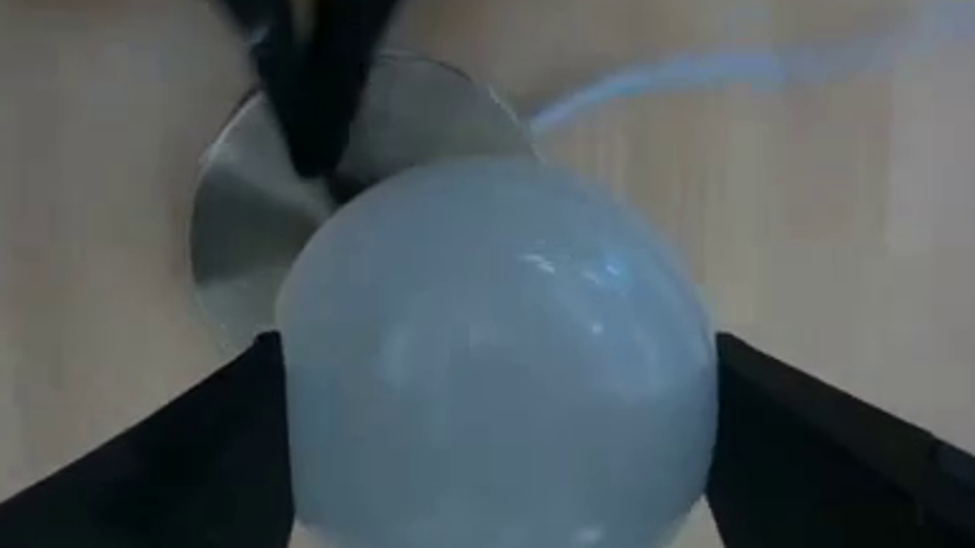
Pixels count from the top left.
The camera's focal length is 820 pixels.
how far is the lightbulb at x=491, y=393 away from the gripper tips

The fingertips are 2.0 cm from the lightbulb at x=491, y=393.

